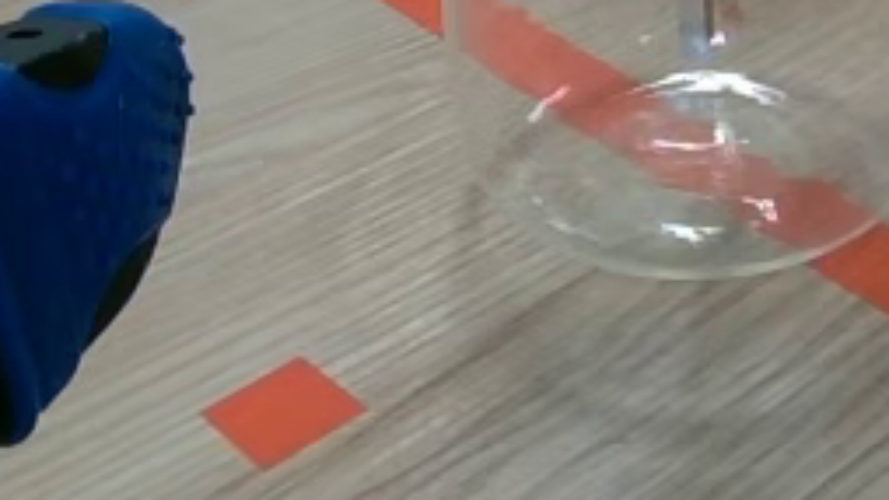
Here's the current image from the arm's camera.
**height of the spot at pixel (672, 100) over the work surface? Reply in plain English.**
Its height is 4.9 cm.

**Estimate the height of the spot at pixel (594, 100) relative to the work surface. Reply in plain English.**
Its height is 4.8 cm.

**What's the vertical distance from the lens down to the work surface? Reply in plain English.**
The camera is at 16.2 cm.

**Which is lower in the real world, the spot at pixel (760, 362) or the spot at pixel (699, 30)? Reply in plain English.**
It's the spot at pixel (760, 362).

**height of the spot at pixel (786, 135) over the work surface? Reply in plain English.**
Its height is 4.0 cm.

